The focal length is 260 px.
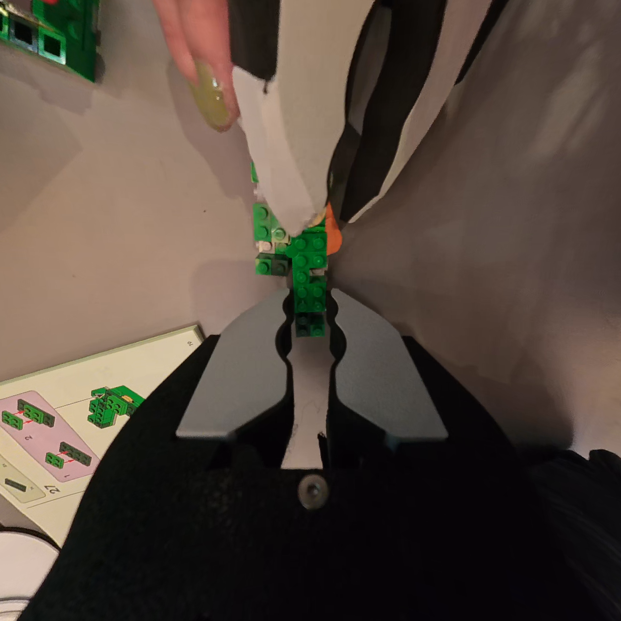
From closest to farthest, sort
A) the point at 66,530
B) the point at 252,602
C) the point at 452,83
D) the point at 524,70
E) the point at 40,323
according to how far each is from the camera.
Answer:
the point at 252,602 < the point at 452,83 < the point at 524,70 < the point at 40,323 < the point at 66,530

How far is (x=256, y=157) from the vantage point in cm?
7.2

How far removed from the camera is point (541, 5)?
0.110m

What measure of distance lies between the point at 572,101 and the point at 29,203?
26.0 cm

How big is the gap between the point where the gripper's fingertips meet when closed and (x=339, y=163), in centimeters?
6.7

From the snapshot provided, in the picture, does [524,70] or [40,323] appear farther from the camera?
[40,323]

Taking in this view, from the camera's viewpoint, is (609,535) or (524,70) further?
(609,535)

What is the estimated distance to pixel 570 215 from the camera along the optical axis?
14.7 centimetres

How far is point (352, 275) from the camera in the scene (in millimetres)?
149

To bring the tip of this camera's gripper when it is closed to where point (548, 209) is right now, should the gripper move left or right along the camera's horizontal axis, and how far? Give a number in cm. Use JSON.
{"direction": "right", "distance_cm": 13.2}

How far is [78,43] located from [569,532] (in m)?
0.338

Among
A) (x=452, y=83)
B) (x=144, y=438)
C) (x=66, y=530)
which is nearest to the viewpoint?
(x=144, y=438)

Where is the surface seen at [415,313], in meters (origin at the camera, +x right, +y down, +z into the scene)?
(0.065, 0.002, 0.162)

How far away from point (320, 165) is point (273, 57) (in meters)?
0.027

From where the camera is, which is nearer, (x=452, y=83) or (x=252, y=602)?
(x=252, y=602)

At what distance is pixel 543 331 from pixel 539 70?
146mm

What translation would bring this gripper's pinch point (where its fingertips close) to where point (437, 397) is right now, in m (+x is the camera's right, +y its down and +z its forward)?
(0.035, 0.033, -0.071)

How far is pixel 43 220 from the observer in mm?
123

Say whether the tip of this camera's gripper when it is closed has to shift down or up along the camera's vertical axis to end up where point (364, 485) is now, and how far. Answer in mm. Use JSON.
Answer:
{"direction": "down", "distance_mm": 43}

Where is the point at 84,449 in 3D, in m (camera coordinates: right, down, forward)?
(-0.151, 0.093, 0.174)

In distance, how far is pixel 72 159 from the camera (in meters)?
0.115

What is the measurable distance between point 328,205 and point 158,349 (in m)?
0.122

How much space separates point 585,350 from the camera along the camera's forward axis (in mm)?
186

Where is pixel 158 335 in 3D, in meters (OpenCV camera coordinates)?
(-0.088, 0.015, 0.151)

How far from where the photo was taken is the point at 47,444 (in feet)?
0.556

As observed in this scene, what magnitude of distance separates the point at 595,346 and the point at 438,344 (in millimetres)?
119

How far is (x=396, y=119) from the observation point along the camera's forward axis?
0.085 metres
